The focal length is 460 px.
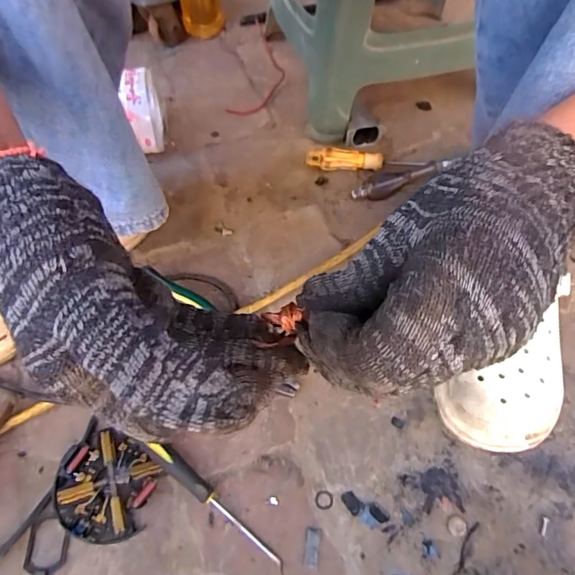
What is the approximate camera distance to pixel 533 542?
0.364 metres

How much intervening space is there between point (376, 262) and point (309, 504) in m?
0.258

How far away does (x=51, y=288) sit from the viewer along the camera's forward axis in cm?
15.0

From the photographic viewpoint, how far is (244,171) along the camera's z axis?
23.60 inches

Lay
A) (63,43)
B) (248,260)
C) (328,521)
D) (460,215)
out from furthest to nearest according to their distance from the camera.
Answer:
(248,260) > (328,521) > (63,43) > (460,215)

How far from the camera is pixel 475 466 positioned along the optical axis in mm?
398

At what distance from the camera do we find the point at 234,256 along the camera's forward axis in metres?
0.521

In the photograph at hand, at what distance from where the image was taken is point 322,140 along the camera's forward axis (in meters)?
0.638

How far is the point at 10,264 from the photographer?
15.5 cm

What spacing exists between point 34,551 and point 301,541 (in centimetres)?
20.8

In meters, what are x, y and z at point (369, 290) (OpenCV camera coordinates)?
(0.036, 0.001, 0.202)

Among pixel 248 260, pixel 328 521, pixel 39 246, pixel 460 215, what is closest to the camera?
pixel 39 246

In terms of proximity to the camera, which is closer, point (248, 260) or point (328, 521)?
point (328, 521)

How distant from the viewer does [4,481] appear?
1.281 feet

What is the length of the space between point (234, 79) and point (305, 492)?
0.595 meters

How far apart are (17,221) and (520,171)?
0.188 metres

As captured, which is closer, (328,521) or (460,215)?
(460,215)

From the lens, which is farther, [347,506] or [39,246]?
[347,506]

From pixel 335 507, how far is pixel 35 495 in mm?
251

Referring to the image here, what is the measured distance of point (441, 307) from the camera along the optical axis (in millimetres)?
156

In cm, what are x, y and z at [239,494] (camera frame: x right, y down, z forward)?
(-4.0, 17.1, 38.2)

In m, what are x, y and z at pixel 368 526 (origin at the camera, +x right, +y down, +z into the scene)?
(0.064, 0.188, 0.365)

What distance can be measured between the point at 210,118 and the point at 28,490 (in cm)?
50.1
